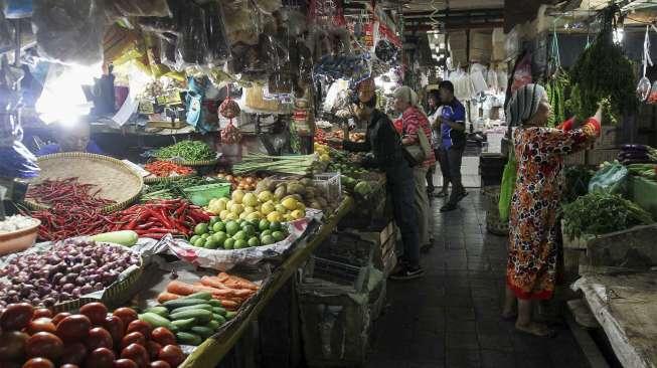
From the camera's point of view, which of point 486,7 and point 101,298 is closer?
point 101,298

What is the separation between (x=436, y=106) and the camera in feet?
36.9

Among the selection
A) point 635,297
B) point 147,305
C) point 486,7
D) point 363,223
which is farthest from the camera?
point 486,7

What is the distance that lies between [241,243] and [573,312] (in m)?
2.30

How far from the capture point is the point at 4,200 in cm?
312

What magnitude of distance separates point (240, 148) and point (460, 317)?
3163 mm

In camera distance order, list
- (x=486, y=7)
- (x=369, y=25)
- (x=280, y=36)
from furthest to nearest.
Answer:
(x=486, y=7), (x=369, y=25), (x=280, y=36)

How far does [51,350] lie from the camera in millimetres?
1529

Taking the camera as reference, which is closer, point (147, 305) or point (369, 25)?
point (147, 305)

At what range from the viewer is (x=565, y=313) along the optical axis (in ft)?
15.3

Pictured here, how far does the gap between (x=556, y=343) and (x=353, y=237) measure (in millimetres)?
1988

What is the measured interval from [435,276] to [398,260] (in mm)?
518

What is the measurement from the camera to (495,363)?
406cm

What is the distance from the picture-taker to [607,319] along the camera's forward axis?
277 cm

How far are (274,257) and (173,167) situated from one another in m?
2.59

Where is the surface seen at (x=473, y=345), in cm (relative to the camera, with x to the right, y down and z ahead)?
(126, 140, 438)

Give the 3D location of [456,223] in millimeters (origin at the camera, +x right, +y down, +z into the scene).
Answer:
(2196, 683, 8664)

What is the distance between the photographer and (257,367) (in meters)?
3.79

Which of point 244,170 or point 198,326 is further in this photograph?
point 244,170

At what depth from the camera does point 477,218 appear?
29.4ft

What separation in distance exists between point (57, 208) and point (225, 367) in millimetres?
1574

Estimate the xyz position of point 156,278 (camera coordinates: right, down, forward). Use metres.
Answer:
(-0.97, 0.53, 2.85)

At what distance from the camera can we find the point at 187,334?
6.58 feet
